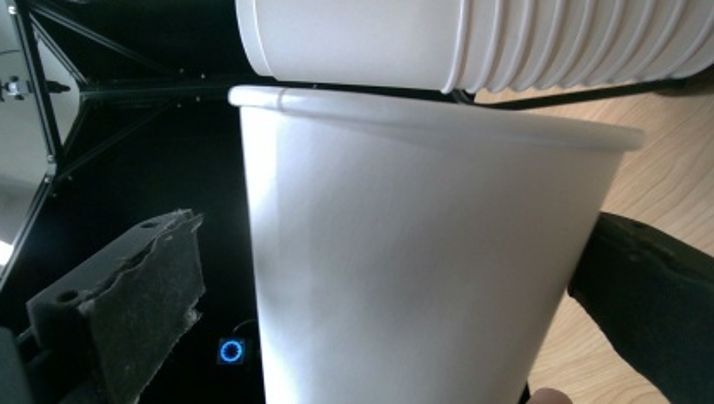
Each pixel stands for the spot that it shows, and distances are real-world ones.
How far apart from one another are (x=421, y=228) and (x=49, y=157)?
5.875ft

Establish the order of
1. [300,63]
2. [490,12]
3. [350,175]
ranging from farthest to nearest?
[300,63] → [490,12] → [350,175]

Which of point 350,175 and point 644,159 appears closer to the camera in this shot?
point 350,175

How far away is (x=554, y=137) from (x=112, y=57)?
181.3 centimetres

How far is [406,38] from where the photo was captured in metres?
0.18

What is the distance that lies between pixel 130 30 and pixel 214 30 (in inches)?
12.00

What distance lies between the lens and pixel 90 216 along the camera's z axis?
53.08 inches

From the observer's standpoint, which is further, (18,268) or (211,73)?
(211,73)

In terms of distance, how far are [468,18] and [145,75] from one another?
1738mm

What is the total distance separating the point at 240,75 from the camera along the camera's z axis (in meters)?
1.56

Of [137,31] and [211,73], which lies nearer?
[137,31]

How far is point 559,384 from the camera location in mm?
373

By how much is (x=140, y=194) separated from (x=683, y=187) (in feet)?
5.04

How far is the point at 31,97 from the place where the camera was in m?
1.42

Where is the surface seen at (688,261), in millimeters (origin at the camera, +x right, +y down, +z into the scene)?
(57, 10, 65)

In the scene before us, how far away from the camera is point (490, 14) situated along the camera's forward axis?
0.545 ft

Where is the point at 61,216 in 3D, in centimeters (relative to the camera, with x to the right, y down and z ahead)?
(-108.0, 5.3, 134.5)

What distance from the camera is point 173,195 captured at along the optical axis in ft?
4.53

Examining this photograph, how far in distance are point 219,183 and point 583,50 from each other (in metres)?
1.37

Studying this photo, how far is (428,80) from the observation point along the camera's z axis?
20.1 cm

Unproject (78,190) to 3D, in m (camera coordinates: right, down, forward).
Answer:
(-1.049, -0.043, 1.389)

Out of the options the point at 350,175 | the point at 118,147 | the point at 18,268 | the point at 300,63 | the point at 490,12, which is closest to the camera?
the point at 350,175

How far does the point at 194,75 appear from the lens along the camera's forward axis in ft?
5.13
